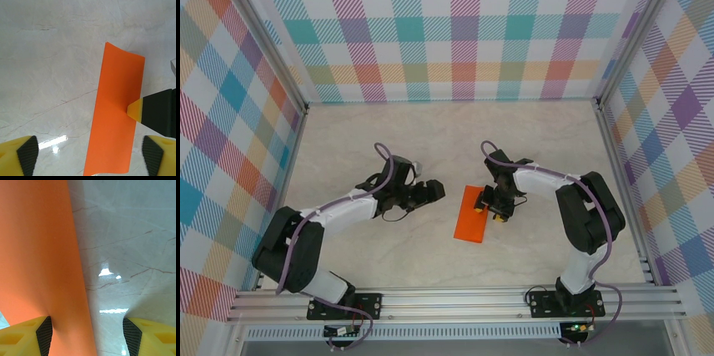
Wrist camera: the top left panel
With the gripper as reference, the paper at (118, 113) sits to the right.
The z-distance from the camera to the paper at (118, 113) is 23 cm.
